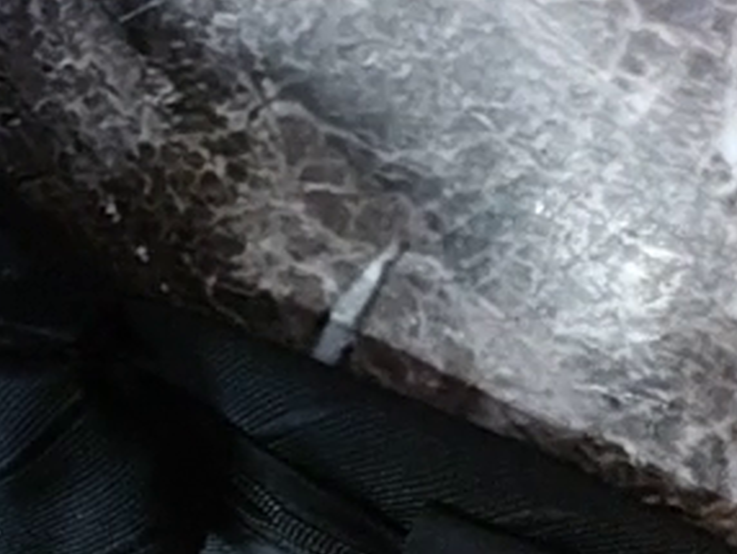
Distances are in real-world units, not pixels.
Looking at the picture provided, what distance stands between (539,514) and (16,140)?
0.107m

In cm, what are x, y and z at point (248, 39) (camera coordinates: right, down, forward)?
(-1.3, -2.7, 9.8)

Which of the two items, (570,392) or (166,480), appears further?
(166,480)

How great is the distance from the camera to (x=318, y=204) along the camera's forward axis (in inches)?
3.86

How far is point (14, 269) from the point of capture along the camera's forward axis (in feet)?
0.406

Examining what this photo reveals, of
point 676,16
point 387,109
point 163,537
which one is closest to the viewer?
point 676,16

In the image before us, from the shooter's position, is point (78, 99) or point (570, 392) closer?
point (570, 392)

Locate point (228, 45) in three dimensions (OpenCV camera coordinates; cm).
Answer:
(-1.6, -2.7, 10.0)

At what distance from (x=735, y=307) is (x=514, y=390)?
25mm

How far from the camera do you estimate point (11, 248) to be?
126mm

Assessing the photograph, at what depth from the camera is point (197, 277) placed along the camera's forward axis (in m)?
0.117

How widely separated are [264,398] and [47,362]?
28 millimetres

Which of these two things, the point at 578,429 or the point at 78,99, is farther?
the point at 78,99

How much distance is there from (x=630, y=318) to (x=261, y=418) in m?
0.047

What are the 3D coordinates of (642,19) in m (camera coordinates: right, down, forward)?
(0.023, -0.020, 0.068)

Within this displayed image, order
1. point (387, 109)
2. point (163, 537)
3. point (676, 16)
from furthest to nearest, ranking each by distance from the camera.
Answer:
point (163, 537) → point (387, 109) → point (676, 16)

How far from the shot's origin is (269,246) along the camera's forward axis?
0.345ft

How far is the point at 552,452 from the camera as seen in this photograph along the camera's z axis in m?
0.086

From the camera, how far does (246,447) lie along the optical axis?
0.351ft

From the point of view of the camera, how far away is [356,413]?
3.79 inches

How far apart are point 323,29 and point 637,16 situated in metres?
0.035

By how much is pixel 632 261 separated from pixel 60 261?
87mm

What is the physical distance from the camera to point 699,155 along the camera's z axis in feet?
0.225
